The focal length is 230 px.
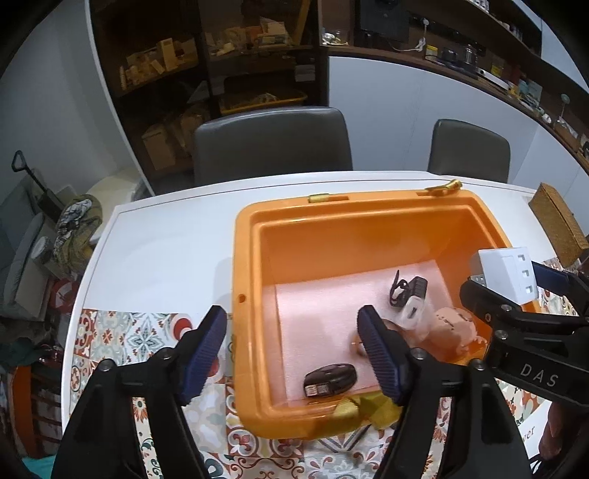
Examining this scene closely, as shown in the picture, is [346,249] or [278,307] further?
[278,307]

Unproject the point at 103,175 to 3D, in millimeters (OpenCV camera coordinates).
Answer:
(-1307, -519, 1106)

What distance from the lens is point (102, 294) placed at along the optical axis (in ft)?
1.06

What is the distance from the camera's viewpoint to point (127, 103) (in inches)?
24.72

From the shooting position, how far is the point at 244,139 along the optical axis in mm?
472

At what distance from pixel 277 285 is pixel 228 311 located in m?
0.08

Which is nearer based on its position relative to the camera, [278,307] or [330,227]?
[330,227]

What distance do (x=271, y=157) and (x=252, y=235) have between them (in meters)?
0.36

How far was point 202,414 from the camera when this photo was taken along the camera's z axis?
0.22 m

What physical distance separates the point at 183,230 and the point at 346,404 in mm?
402

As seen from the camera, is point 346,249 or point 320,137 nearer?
point 346,249

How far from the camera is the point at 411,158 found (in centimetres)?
89.3

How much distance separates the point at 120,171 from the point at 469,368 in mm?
1696

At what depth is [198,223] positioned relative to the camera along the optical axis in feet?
1.34

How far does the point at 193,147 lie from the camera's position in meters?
0.46

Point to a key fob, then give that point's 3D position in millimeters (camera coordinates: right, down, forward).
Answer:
(331, 378), at (41, 130, 202)

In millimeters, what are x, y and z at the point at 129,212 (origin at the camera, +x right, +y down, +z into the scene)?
(-405, -94, 454)

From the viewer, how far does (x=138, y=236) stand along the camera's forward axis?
15.89 inches
